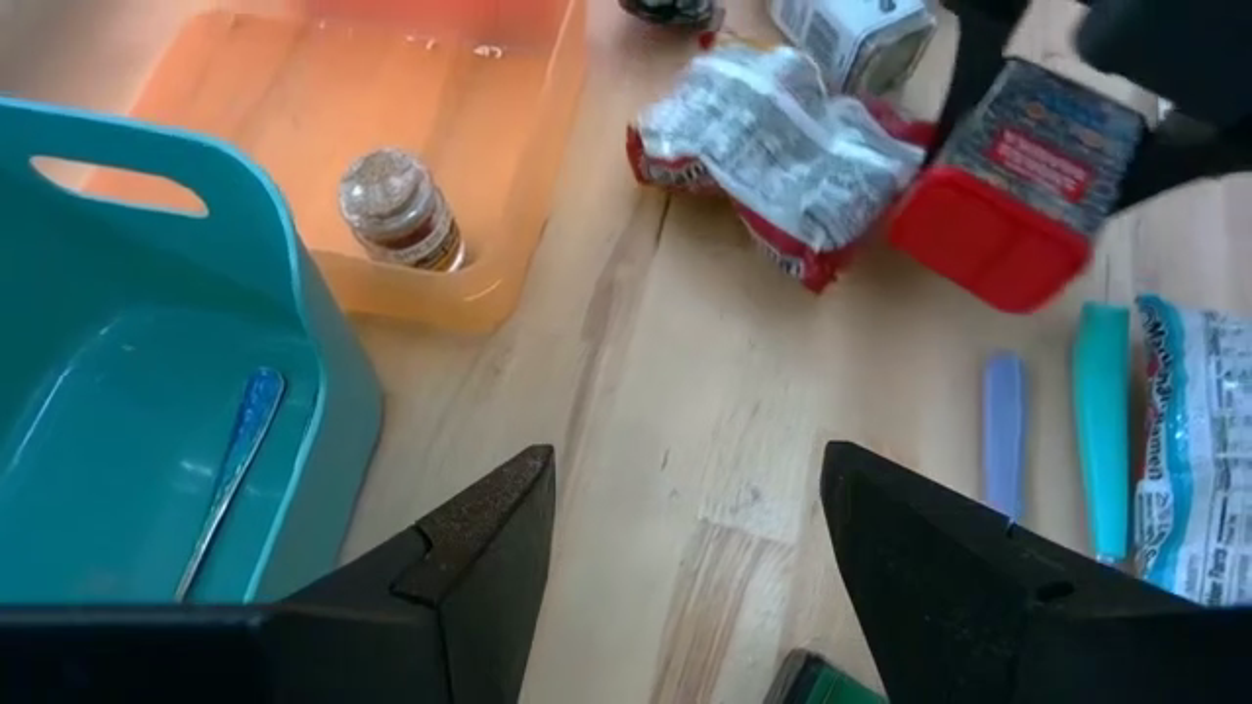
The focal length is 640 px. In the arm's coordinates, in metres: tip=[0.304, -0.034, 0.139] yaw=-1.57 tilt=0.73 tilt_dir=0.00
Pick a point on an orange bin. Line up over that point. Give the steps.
Orange bin: pixel (315, 79)
Where the gripper would land: (658, 549)
Offset right in the image ≈ -0.183 m
Offset up in the image ≈ 0.248 m
Image right, in the arm's axes = (cos(yaw), sin(yaw)) = (cos(-1.57), sin(-1.57)) = (0.001, -1.000)
Image up, in the arm's axes = (-sin(yaw), cos(yaw)) = (1.000, 0.001)
Move = offset right × image right + offset up × image up = -0.183 × (0.001, -1.000) + 0.248 × (1.000, 0.001) = (0.248, 0.183) m
New position = tip + move = (0.304, -0.034) + (0.248, 0.183) = (0.552, 0.149) m
Length of the move = √(0.248² + 0.183²) = 0.308 m
Already lined up (within 0.02 m)? 0.308 ≥ 0.02, so no
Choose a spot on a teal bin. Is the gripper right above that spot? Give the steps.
Teal bin: pixel (163, 302)
Where the gripper would land: (658, 549)
Offset right in the image ≈ -0.222 m
Offset up in the image ≈ 0.106 m
Image right, in the arm's axes = (cos(yaw), sin(yaw)) = (cos(-1.57), sin(-1.57)) = (0.001, -1.000)
Image up, in the arm's axes = (-sin(yaw), cos(yaw)) = (1.000, 0.001)
Move = offset right × image right + offset up × image up = -0.222 × (0.001, -1.000) + 0.106 × (1.000, 0.001) = (0.106, 0.222) m
New position = tip + move = (0.304, -0.034) + (0.106, 0.222) = (0.410, 0.188) m
Length of the move = √(0.106² + 0.222²) = 0.246 m
Lined up (within 0.02 m)? 0.246 ≥ 0.02, so no
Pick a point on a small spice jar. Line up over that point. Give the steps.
Small spice jar: pixel (394, 206)
Where the gripper would land: (658, 549)
Offset right in the image ≈ -0.104 m
Offset up in the image ≈ 0.125 m
Image right, in the arm's axes = (cos(yaw), sin(yaw)) = (cos(-1.57), sin(-1.57)) = (0.001, -1.000)
Image up, in the arm's axes = (-sin(yaw), cos(yaw)) = (1.000, 0.001)
Move = offset right × image right + offset up × image up = -0.104 × (0.001, -1.000) + 0.125 × (1.000, 0.001) = (0.125, 0.104) m
New position = tip + move = (0.304, -0.034) + (0.125, 0.104) = (0.429, 0.070) m
Length of the move = √(0.125² + 0.104²) = 0.163 m
Already lined up (within 0.02 m)? 0.163 ≥ 0.02, so no
